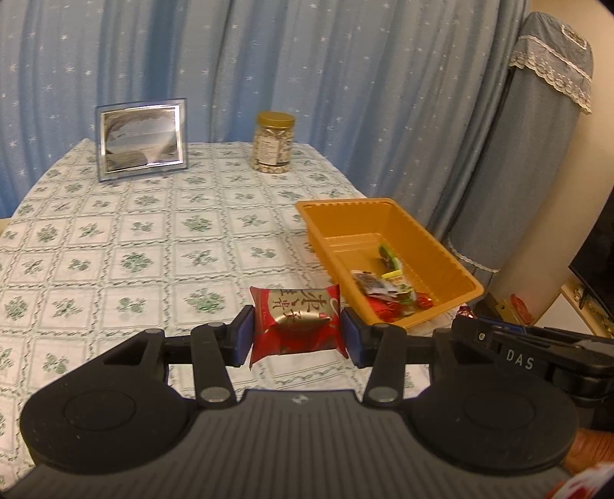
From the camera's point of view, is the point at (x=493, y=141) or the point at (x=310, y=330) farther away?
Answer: The point at (x=493, y=141).
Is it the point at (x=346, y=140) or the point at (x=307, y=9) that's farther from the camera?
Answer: The point at (x=346, y=140).
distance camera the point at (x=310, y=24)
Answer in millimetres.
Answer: 703 mm.
